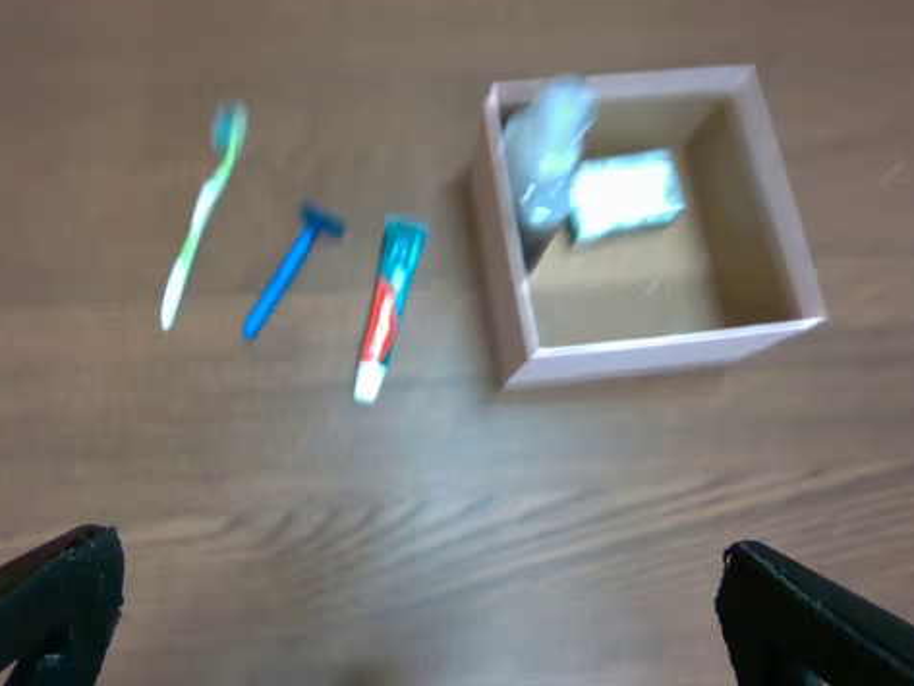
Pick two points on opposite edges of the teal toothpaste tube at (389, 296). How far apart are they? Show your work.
Real size ≈ 14.7 cm
Edge pixels: (363, 402), (409, 220)
Apparent size = √((409 - 363)² + (402 - 220)²) = 188 px
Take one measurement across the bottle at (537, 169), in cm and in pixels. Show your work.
Real size ≈ 4.3 cm
Edge pixels: (506, 161), (573, 178)
Apparent size = √((573 - 506)² + (178 - 161)²) = 69 px
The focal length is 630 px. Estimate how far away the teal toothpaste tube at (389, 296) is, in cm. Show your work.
Depth = focal length × real size / apparent size = 630 × 14.7 / 188 = 49.3 cm
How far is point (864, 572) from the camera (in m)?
0.453
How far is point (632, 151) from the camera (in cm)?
52.1
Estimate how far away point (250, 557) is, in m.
0.431
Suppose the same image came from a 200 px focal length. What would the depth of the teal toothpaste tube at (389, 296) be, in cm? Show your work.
Depth = focal length × real size / apparent size = 200 × 14.7 / 188 = 15.6 cm
